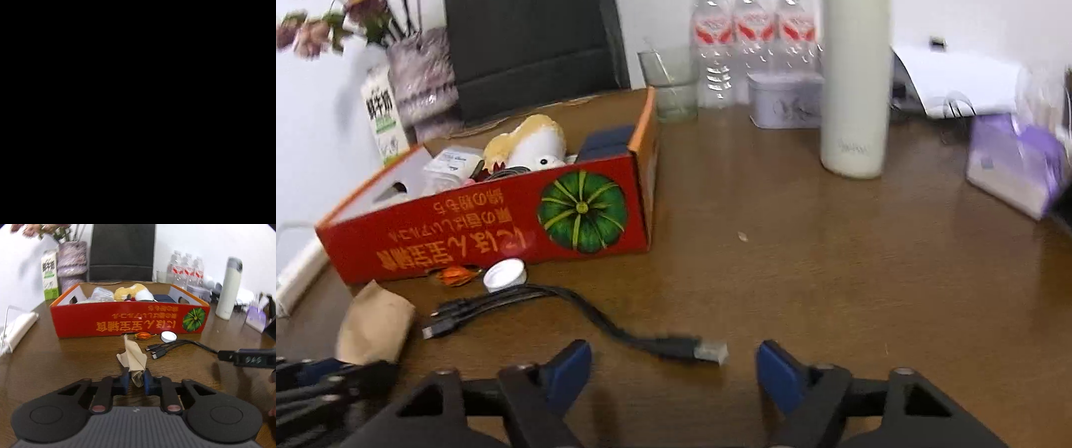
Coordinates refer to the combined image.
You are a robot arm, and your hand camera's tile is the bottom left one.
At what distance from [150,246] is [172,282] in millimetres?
215

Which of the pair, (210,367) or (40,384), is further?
(210,367)

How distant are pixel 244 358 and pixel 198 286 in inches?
22.80

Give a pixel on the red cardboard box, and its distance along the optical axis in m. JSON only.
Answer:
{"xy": [129, 320], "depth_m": 0.231}

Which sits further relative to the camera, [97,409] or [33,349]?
[33,349]

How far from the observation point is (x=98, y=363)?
18.8 centimetres

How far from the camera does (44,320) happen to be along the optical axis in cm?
29.8

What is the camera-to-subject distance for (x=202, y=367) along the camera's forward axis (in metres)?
0.193

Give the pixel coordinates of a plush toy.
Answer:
[131, 292]

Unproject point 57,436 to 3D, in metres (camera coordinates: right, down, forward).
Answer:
(-0.032, 0.039, 0.033)

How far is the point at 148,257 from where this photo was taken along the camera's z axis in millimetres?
430

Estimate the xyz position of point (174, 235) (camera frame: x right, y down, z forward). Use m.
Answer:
(0.184, -0.514, 0.458)

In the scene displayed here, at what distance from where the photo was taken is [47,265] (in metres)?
0.378

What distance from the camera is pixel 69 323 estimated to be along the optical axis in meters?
0.213

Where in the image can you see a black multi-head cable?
[163, 349]

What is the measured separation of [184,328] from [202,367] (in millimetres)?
101

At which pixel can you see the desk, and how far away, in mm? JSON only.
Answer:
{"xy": [52, 361], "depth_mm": 177}

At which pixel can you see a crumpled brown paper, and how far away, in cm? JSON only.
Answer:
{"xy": [133, 357], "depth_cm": 14.7}

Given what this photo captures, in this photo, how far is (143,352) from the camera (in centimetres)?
21.5

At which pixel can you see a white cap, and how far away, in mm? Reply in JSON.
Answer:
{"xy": [169, 337], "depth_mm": 242}

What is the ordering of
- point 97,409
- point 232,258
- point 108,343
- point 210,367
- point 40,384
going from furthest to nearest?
1. point 232,258
2. point 108,343
3. point 210,367
4. point 40,384
5. point 97,409

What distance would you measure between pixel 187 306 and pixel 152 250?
33.7 centimetres

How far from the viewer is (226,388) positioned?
154mm
